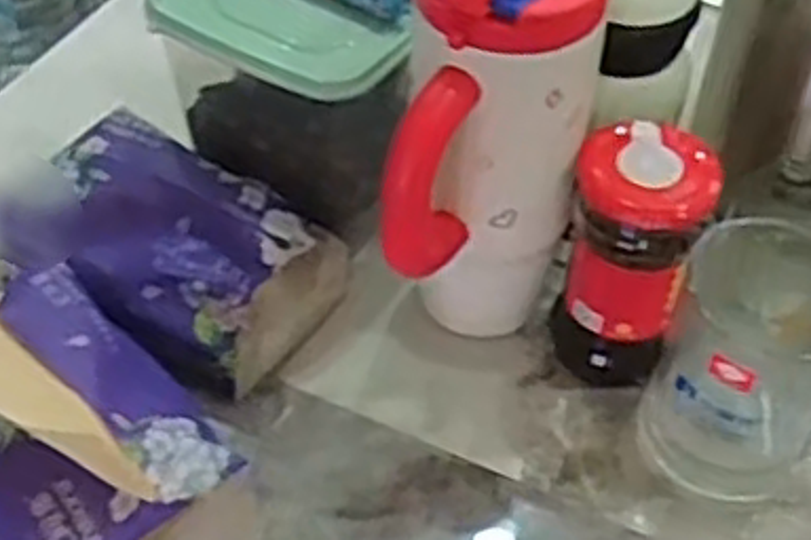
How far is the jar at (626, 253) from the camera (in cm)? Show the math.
Opposite edges: (655, 122), (609, 386)
Real size ≈ 13.2 cm
Apparent size = √((655 − 609)² + (386 − 122)²) = 268 px
Focal length ≈ 1220 px
Depth = focal length × real size ÷ apparent size = 1220 × 13.2 ÷ 268 = 60.1 cm
